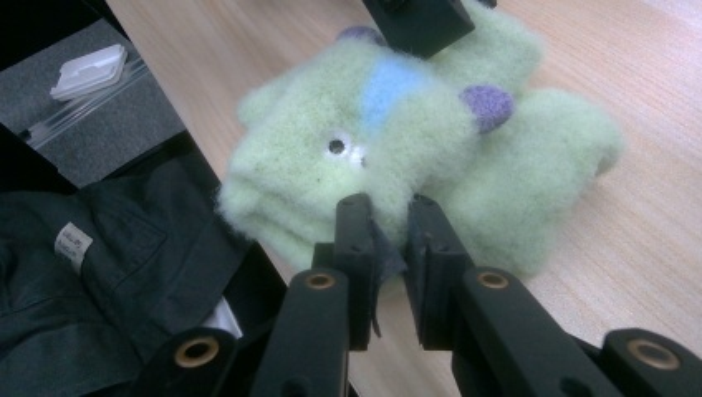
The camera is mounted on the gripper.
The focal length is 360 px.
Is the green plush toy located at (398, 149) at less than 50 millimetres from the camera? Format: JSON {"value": false}
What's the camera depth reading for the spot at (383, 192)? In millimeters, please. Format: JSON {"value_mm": 86}
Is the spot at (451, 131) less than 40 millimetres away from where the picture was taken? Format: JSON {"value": false}
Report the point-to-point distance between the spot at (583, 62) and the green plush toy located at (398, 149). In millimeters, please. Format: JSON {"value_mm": 99}
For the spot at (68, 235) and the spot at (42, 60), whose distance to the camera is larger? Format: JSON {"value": "spot at (42, 60)"}
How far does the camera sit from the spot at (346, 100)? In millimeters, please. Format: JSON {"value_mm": 106}
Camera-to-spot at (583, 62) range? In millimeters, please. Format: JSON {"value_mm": 143}
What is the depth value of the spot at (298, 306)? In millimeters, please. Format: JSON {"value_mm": 63}
